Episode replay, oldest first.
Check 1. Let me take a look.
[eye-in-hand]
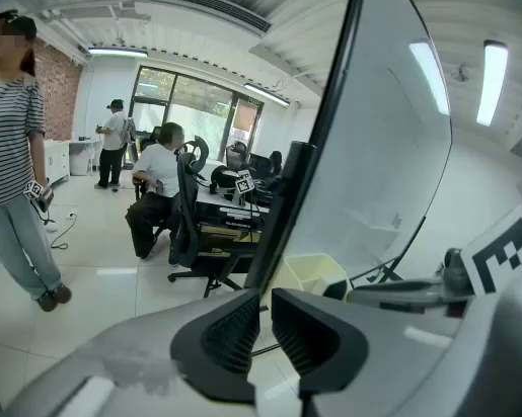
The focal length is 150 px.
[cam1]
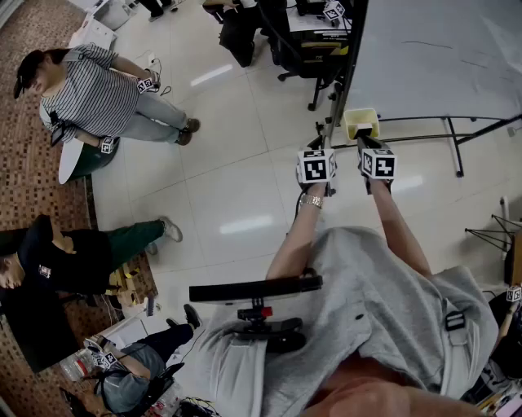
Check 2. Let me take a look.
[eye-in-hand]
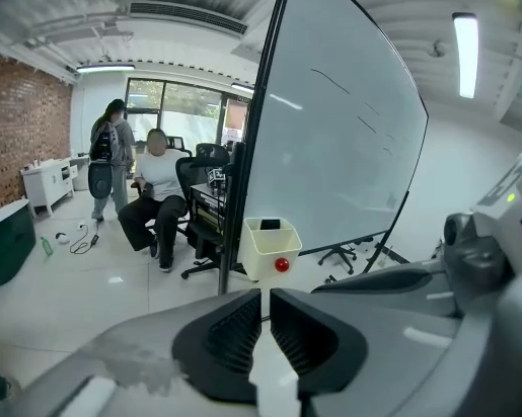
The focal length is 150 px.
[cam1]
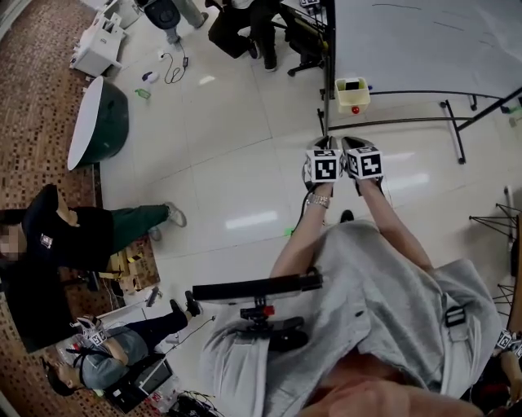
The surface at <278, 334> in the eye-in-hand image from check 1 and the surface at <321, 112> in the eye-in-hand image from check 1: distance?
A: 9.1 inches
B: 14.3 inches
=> A
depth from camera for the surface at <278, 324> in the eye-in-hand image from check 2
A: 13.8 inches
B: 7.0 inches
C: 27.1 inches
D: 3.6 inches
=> D
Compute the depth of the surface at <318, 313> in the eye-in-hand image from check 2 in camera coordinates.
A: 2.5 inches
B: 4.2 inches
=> A
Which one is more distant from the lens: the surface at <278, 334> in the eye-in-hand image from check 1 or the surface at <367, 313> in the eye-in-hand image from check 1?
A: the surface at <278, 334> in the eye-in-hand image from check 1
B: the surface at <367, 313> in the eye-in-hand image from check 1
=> A
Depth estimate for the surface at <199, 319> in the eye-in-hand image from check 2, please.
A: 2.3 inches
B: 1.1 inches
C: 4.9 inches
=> A
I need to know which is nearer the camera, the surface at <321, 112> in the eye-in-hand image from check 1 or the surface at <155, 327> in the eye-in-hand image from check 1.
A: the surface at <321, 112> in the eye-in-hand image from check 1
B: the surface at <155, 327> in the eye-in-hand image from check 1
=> B
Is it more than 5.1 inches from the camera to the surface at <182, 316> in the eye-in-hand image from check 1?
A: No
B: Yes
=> A
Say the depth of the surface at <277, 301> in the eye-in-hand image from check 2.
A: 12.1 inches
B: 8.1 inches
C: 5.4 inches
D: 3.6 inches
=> D
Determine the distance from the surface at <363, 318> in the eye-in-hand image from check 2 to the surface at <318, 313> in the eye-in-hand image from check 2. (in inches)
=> 0.8 inches.
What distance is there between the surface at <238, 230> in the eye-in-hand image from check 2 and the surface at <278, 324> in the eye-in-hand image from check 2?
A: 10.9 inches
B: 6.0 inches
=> A
